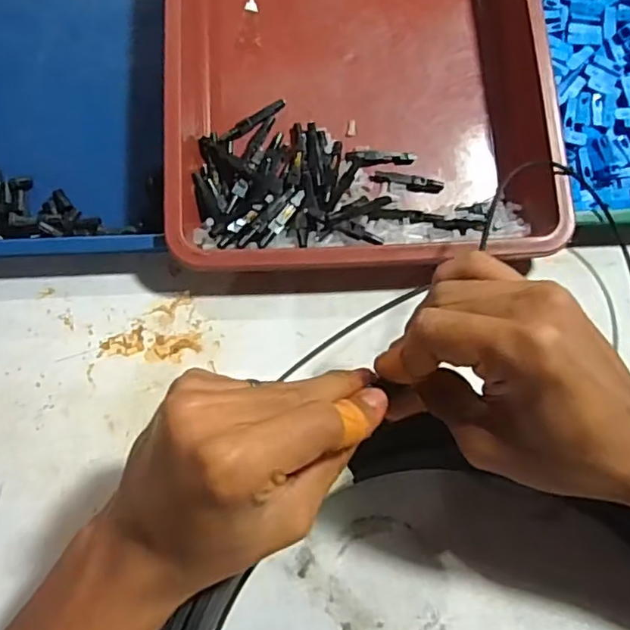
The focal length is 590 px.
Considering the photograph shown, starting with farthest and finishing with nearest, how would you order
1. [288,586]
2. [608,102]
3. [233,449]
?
[608,102], [288,586], [233,449]

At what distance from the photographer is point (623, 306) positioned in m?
0.404

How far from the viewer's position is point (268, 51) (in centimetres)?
43.9

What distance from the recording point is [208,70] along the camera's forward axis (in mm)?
429

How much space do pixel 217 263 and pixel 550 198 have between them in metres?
0.227

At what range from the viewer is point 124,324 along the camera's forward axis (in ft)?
1.261

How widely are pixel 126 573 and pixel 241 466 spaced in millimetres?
73

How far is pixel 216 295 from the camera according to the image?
1.313 ft

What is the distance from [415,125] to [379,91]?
0.126 ft

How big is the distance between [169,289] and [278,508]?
0.659ft

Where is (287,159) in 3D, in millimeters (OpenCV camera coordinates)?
(-21, -116, 425)

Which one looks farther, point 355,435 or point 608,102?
point 608,102

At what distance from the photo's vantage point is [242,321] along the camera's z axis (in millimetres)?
392

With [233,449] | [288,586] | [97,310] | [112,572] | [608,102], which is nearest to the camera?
[233,449]

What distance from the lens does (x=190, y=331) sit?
385mm

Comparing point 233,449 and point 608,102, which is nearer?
point 233,449

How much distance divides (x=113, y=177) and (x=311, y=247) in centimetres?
15.7

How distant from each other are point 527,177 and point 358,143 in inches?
4.83

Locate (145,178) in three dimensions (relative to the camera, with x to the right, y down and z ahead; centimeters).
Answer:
(-12.5, -10.1, 41.7)

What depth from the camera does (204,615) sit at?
264 millimetres

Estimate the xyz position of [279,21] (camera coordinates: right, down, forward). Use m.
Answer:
(-0.029, -0.232, 0.442)

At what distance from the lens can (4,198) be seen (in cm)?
40.5

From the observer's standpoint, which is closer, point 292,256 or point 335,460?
point 335,460
